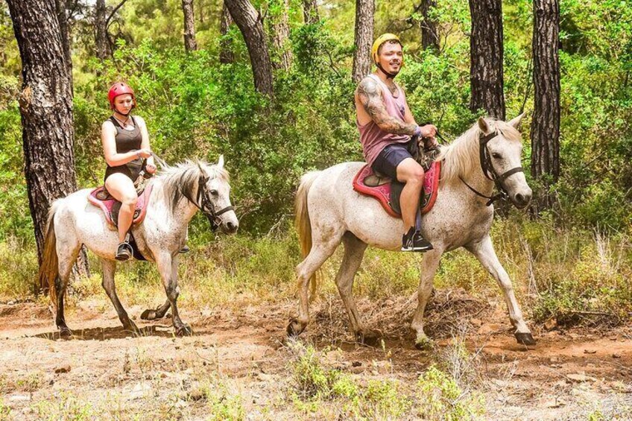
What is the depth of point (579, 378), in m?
5.43
